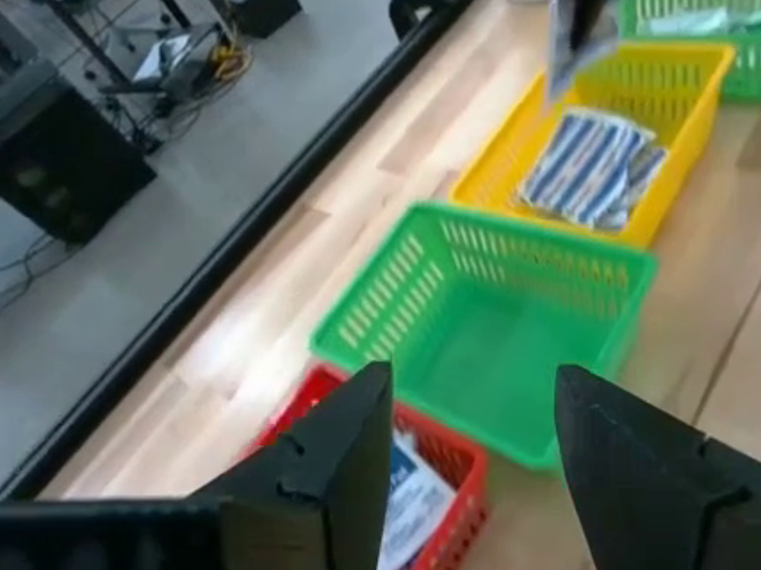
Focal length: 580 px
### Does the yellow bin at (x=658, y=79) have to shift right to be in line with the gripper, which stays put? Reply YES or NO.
NO

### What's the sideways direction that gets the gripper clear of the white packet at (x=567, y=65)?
left

